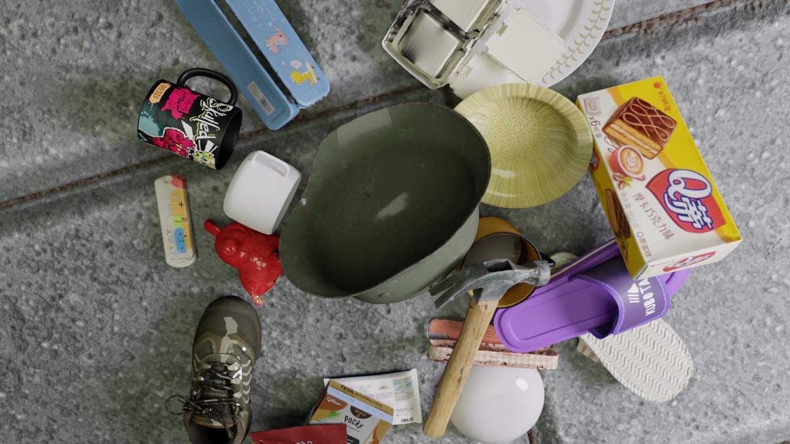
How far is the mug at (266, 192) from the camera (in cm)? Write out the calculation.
Endpoints: (278, 158), (243, 225)
Actual span ≈ 9.4 cm
Span in pixels = √((278 - 243)² + (225 - 158)²) = 76 px
Focal length ≈ 570 px
Distance from the camera = focal length × actual span / span in pixels = 570 × 9.4 / 76 = 70.5 cm
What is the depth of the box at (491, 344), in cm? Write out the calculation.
Endpoints: (427, 338), (553, 348)
Actual span ≈ 17.7 cm
Span in pixels = √((553 - 427)² + (348 - 338)²) = 126 px
Distance from the camera = focal length × actual span / span in pixels = 570 × 17.7 / 126 = 80.1 cm
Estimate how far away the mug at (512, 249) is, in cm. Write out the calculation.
Endpoints: (475, 239), (533, 291)
Actual span ≈ 10.2 cm
Span in pixels = √((533 - 475)² + (291 - 239)²) = 78 px
Distance from the camera = focal length × actual span / span in pixels = 570 × 10.2 / 78 = 74.5 cm
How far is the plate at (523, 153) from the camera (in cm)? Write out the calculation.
Endpoints: (457, 112), (582, 113)
Actual span ≈ 15.8 cm
Span in pixels = √((582 - 457)² + (113 - 112)²) = 125 px
Distance from the camera = focal length × actual span / span in pixels = 570 × 15.8 / 125 = 72.0 cm
